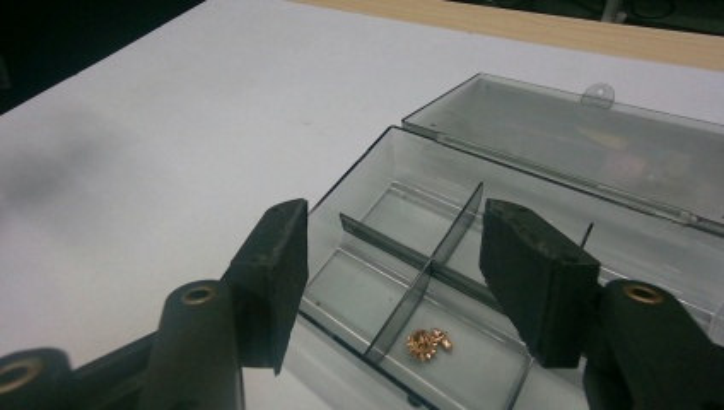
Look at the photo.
Q: Could you estimate how far the spot at pixel (458,200) is from the camera, in millimeters?
A: I'd estimate 234 millimetres.
Q: Tell me which of the spot at pixel (603,222) and the spot at pixel (400,173) sits nearer to the lens.
A: Going with the spot at pixel (603,222).
Q: distance camera the spot at pixel (651,233)
(Unit: millimeters)
A: The spot at pixel (651,233) sits about 169 millimetres away.
Q: How far away does the spot at pixel (714,270) sit from the point where this was shot, in millimeters?
A: I'd estimate 176 millimetres.
Q: how far between the spot at pixel (714,270) and the spot at pixel (651,233)
(Unit: millimeters)
A: Straight line: 41 millimetres.
Q: which of the spot at pixel (190,161) and the spot at pixel (646,267) does the camera see from farther away
A: It's the spot at pixel (190,161).
Q: Distance between the spot at pixel (190,161) and the spot at pixel (400,173) please
(Unit: millimeters)
A: roughly 181 millimetres
